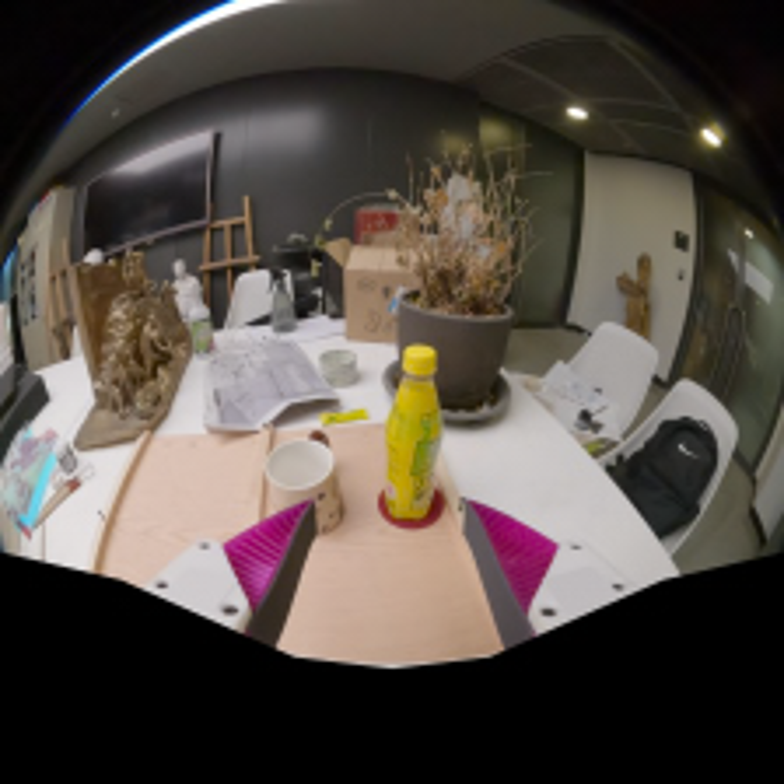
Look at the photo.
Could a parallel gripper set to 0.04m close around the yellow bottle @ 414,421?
No.
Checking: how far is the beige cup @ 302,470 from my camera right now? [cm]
38cm.
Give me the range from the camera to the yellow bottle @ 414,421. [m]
It's roughly 0.30m from the lens.
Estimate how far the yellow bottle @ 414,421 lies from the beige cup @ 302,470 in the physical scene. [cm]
About 18cm, straight-line.
